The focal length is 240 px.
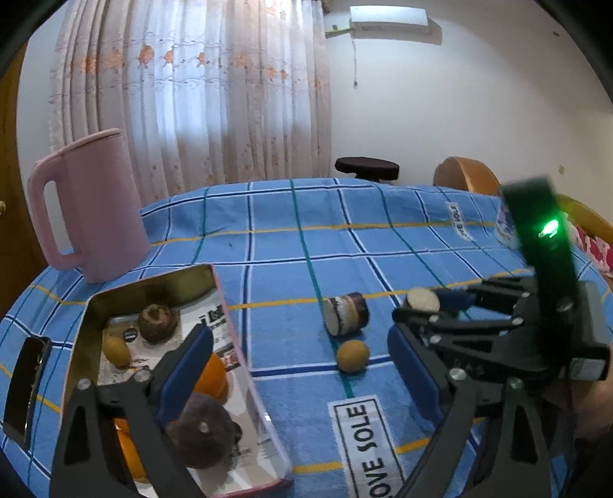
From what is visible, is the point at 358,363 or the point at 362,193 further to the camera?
the point at 362,193

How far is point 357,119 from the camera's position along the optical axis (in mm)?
2099

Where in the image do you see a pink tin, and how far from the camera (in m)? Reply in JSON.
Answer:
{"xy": [242, 366], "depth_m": 0.128}

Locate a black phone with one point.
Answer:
(27, 387)

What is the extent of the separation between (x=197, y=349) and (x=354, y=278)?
0.205 m

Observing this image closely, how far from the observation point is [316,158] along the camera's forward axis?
7.007ft

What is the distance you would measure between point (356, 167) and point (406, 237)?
173.7 cm

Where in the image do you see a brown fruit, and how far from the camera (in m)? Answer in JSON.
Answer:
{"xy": [157, 324], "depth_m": 0.181}

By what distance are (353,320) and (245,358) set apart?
94 mm

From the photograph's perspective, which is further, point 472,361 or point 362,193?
point 362,193

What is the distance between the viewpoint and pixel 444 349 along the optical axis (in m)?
0.102

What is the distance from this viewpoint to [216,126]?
105.8 centimetres

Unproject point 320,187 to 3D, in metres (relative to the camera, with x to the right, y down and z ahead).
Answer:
(0.035, -0.129, 0.390)

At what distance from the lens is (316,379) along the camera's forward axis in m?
0.162

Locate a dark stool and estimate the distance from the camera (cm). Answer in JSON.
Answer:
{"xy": [367, 167], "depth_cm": 183.2}

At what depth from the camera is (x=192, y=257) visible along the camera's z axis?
0.310m

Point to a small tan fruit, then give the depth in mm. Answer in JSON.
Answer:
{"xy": [117, 349], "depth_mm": 149}

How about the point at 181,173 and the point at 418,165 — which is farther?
the point at 418,165

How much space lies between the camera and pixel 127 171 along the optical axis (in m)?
0.264

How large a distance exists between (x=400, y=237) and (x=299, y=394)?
28.5cm

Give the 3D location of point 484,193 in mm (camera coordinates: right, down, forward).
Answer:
(1035, -383, 967)

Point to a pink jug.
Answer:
[88,207]

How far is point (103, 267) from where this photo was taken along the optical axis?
0.254 m
